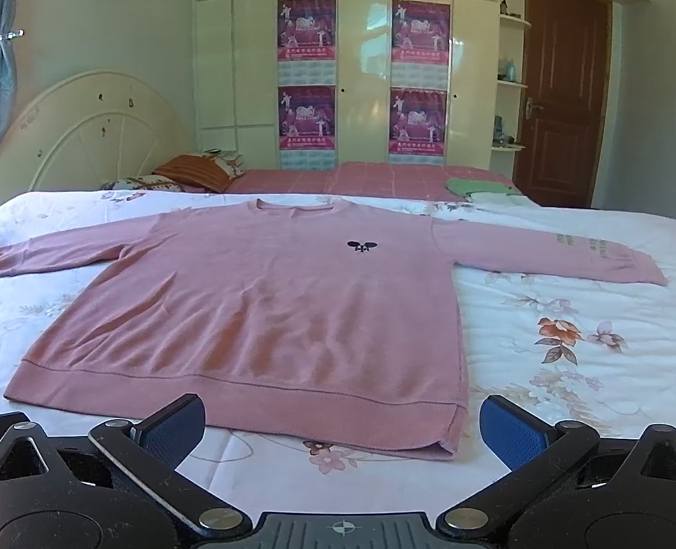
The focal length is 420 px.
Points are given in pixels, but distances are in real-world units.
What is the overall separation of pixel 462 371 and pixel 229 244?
1.080 feet

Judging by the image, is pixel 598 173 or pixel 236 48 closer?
pixel 236 48

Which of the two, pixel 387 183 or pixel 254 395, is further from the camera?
pixel 387 183

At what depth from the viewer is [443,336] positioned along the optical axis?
324mm

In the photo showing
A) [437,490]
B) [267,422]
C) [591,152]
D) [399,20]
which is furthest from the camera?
[591,152]

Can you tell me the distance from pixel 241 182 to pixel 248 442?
2111mm

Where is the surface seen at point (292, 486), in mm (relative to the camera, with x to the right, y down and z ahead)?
(-25, 116, 208)

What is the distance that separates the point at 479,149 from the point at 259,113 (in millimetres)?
1515

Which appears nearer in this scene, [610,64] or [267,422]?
[267,422]

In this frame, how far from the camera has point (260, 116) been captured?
2652 mm

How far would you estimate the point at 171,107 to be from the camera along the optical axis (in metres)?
2.313

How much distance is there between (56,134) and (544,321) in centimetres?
169.6

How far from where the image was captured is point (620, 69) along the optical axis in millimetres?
2662

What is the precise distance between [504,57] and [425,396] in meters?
3.210

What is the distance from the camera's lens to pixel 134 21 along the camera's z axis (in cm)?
173.9

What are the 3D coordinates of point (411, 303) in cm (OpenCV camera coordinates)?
(6.7, 2.6, 37.3)

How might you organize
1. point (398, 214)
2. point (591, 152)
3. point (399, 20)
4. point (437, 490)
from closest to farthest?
point (437, 490) < point (398, 214) < point (399, 20) < point (591, 152)

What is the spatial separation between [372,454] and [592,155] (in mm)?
3734

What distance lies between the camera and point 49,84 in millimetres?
1184

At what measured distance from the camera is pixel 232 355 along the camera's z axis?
0.307 metres

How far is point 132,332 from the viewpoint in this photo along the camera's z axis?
0.335m

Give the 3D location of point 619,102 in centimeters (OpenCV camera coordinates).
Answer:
(240.1, -152.4, 278.0)

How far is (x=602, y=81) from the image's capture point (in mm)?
2742
